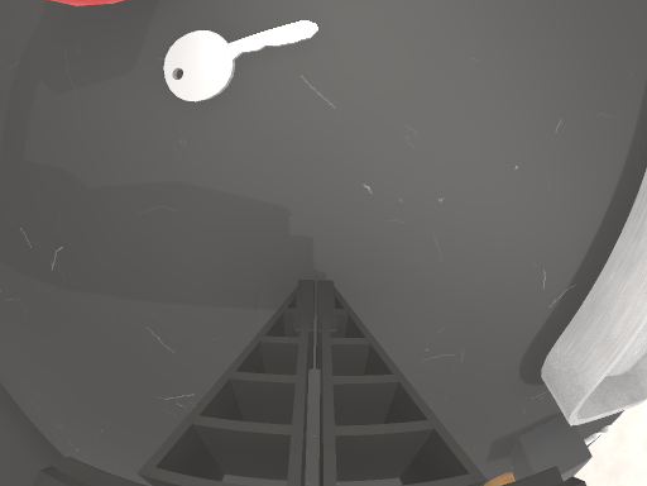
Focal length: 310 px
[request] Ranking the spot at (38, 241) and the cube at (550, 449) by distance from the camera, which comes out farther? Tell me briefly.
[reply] The cube at (550, 449).
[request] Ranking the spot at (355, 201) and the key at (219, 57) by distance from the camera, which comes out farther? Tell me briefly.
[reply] The spot at (355, 201).
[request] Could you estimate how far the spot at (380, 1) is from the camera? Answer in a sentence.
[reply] It's about 3 inches away.
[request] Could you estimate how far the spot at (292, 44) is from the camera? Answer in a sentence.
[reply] Its depth is about 3 inches.
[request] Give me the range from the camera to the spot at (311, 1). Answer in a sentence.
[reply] The spot at (311, 1) sits about 3 inches away.
